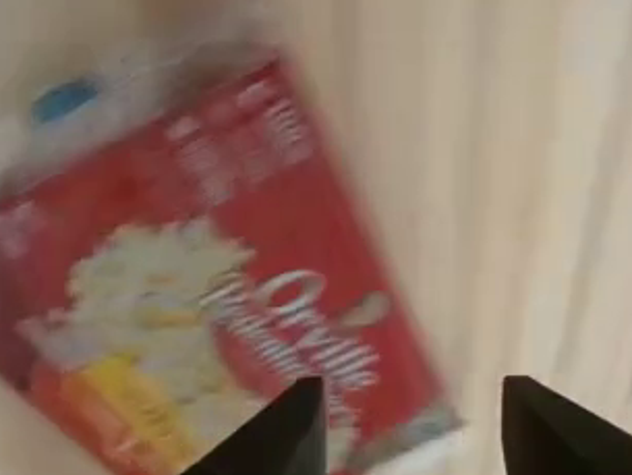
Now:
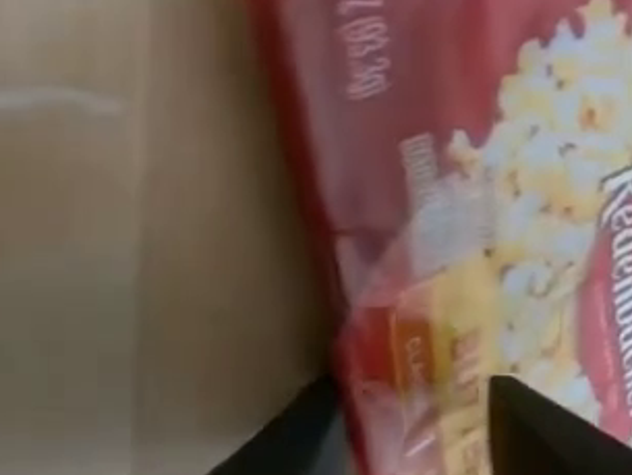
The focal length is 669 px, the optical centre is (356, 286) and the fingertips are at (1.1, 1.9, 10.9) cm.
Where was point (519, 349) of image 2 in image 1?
[182, 391]
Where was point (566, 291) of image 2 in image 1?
[206, 359]
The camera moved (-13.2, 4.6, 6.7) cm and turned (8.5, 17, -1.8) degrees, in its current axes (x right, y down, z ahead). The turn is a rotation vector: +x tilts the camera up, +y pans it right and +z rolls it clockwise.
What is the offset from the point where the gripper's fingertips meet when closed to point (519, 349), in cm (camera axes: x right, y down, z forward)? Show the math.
Same point in image 1: (182, 391)
Lens distortion: small
Without the rotation = (182, 391) rotated by (-8.5, -17, 1.8) degrees = (-73, 509)
Parallax in x = -73 - 519 = -592 px
Pixels from centre = -73 - 356 = -429 px
Depth = (focal length · move right - pixels from centre · move ahead) / parallax = (669 · (-13.2) - (-429) · 6.7) / (-592) = (-8830.8 - (-2874.3)) / (-592) = -5956.5 / (-592) = 10.1 cm
Right of the camera = (x - centre x) · depth / focal length = (519 - 356) · 10.1 / 669 = 2.5 cm
Down from the camera = (y - centre y) · depth / focal length = (349 - 286) · 10.1 / 669 = 1.0 cm
Offset = (right, down, depth) - fingertips = (2.5, 1.0, 10.1) - (1.1, 1.9, 10.9) = (1.4, -0.9, -0.8) cm
Would closing now pinch that exact spot? maybe
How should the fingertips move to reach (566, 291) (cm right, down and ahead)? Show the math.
Same point in image 1: (206, 359)
Lens distortion: small
Without the rotation = (206, 359) rotated by (-8.5, -17, 1.8) degrees = (-38, 470)
Parallax in x = -38 - 566 = -604 px
Pixels from centre = -38 - 356 = -394 px
Depth = (focal length · move right - pixels from centre · move ahead) / parallax = (669 · (-13.2) - (-394) · 6.7) / (-604) = (-8830.8 - (-2639.8)) / (-604) = -6191 / (-604) = 10.2 cm
Right of the camera = (x - centre x) · depth / focal length = (566 - 356) · 10.2 / 669 = 3.2 cm
Down from the camera = (y - centre y) · depth / focal length = (291 - 286) · 10.2 / 669 = 0.1 cm
Offset = (right, down, depth) - fingertips = (3.2, 0.1, 10.2) - (1.1, 1.9, 10.9) = (2.1, -1.8, -0.7) cm
Would closing now pinch that exact spot? no
